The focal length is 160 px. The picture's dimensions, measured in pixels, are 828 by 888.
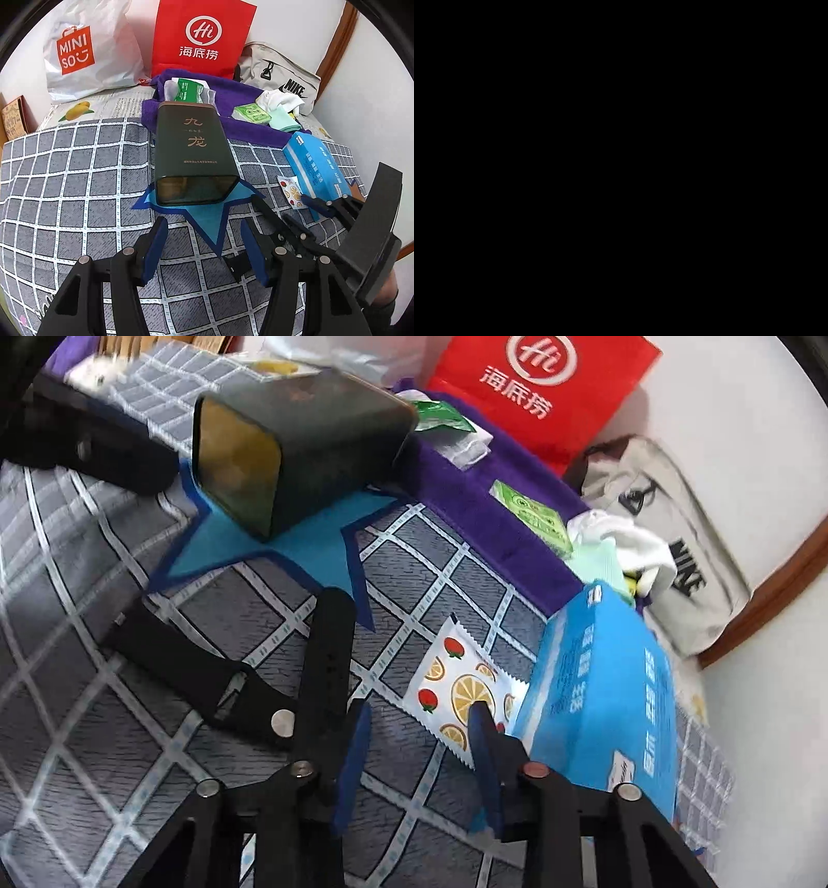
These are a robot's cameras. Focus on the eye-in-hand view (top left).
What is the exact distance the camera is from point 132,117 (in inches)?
8.78

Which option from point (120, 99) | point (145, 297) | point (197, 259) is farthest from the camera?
point (120, 99)

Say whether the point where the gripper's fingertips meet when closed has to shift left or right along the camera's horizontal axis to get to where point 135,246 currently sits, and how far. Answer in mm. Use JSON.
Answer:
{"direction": "left", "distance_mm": 39}

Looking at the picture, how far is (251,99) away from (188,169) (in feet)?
1.147

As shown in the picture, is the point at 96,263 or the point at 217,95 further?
the point at 217,95

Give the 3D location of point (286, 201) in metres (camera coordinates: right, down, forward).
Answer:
(0.126, 0.033, 0.220)

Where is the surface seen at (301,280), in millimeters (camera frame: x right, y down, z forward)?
(52, 54, 60)

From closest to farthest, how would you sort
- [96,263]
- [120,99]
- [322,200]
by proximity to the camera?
[96,263], [322,200], [120,99]

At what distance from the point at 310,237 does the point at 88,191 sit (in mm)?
275

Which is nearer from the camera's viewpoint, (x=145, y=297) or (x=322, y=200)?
(x=145, y=297)

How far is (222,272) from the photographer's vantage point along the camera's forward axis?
0.475 ft

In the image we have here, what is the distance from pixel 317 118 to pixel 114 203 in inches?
34.55

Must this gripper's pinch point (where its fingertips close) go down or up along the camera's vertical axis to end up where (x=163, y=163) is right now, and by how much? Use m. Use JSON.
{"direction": "up", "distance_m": 0.048}

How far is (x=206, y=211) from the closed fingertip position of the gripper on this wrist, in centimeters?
5.3

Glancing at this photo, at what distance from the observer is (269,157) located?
267mm

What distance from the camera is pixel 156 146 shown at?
0.479ft

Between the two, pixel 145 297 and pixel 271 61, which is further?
pixel 271 61

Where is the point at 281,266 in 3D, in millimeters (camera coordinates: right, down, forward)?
(38, 43, 64)

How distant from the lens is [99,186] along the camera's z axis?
0.537ft

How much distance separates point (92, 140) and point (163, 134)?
0.127m

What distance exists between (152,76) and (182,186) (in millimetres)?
355

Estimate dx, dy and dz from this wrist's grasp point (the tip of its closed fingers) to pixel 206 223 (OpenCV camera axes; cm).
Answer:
(0.3, 1.5, 4.4)

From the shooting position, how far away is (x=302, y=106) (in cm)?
43.3

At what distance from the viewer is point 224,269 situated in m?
0.147

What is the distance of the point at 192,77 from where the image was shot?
0.339 metres

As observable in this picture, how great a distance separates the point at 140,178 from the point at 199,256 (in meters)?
0.113

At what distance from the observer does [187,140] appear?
0.152 m
